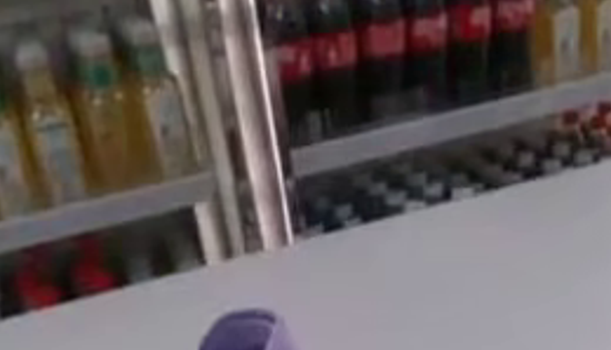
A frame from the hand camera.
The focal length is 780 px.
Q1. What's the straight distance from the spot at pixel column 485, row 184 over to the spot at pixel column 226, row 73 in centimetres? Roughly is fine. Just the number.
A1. 58

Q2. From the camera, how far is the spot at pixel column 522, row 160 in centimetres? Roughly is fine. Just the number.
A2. 138

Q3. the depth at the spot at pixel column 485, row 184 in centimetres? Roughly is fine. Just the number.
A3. 135

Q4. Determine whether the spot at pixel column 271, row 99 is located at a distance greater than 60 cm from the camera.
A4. Yes

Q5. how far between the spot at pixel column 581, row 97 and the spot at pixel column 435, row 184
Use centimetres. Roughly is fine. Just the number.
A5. 25

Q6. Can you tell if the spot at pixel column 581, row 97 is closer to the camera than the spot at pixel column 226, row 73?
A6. No

